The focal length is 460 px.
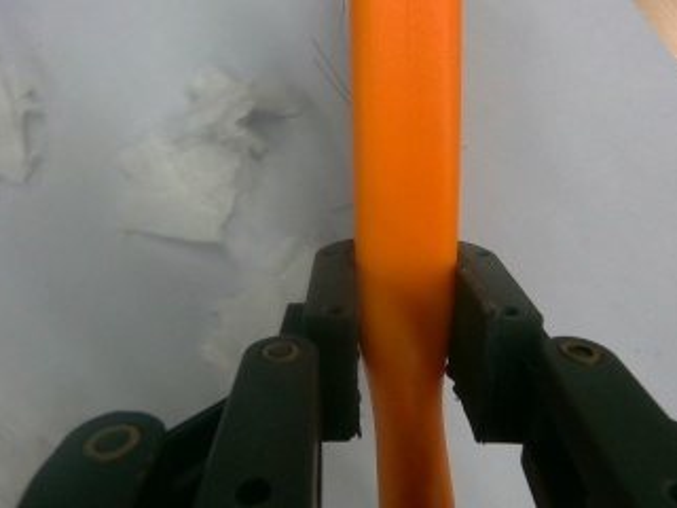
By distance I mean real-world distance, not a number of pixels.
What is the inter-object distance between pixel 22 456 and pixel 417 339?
0.136m

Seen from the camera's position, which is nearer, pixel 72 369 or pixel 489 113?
pixel 72 369

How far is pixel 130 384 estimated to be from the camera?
0.155 meters

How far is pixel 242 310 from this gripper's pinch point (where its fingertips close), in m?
0.067

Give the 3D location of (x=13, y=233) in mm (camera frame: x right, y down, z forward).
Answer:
(-106, -7, 155)

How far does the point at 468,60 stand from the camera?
17.5 centimetres

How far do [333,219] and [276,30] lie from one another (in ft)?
0.237

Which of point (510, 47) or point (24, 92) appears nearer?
point (24, 92)

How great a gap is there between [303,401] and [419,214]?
44 mm

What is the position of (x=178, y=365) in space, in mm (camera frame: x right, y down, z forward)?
(-53, 37, 157)

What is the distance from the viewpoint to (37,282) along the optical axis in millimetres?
155

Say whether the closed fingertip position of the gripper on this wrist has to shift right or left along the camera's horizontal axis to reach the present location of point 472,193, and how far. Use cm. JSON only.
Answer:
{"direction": "right", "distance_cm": 3.6}

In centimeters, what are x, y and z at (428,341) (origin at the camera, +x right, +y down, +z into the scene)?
(1.8, 1.8, 9.3)

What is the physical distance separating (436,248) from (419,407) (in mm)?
34

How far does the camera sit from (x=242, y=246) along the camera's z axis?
0.161 m

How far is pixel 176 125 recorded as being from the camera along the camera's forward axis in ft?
0.531

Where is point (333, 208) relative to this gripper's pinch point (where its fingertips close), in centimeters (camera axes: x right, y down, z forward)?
(-1.6, -2.3, 5.4)

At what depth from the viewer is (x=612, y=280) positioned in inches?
6.89

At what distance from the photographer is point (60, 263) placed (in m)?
0.156

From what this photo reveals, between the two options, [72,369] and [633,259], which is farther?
[633,259]

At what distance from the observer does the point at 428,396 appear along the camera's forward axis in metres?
0.096

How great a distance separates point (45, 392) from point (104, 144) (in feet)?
0.275

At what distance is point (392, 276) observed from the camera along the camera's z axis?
0.091 metres

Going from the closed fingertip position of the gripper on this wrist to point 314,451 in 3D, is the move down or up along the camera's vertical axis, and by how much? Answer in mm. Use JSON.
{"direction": "down", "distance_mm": 16}

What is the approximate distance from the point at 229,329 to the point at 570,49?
0.171 metres
